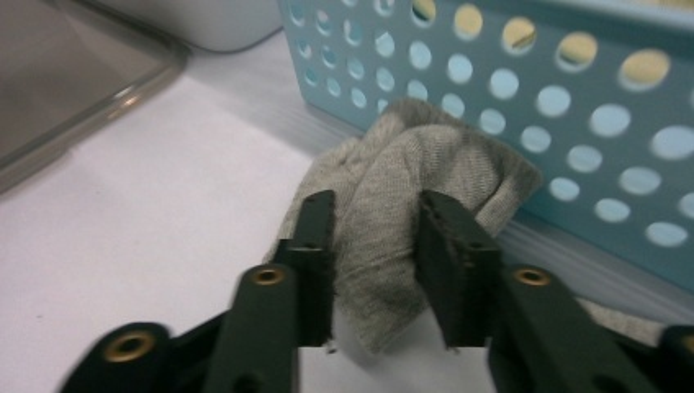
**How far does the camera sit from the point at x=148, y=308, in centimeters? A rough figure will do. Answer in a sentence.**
In camera coordinates, the point at x=148, y=308 has a depth of 13 cm.

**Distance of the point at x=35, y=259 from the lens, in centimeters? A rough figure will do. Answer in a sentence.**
The point at x=35, y=259 is at a depth of 15 cm.

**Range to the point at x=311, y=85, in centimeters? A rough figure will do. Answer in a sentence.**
From the lens, the point at x=311, y=85 is about 18 cm away.

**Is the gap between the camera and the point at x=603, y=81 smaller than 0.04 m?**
No

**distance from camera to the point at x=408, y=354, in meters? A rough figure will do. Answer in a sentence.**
The distance from the camera to the point at x=408, y=354 is 0.11 m.

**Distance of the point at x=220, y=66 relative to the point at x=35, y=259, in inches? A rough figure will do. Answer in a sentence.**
The estimated distance from the point at x=220, y=66 to the point at x=35, y=259 is 6 in.

